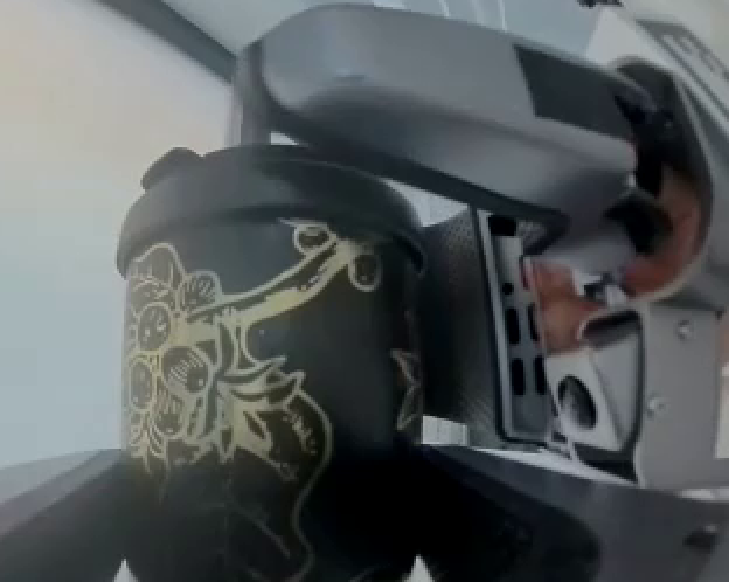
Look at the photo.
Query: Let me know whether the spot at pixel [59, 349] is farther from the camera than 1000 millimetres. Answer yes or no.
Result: No
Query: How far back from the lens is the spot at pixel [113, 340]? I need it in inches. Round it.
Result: 26 inches
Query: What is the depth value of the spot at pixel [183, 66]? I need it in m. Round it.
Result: 0.83 metres
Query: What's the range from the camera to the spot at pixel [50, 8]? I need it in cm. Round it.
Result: 45 centimetres
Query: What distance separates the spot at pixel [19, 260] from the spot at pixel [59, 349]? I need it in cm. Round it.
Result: 20 centimetres
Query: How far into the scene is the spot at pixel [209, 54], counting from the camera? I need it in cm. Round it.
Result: 92 centimetres
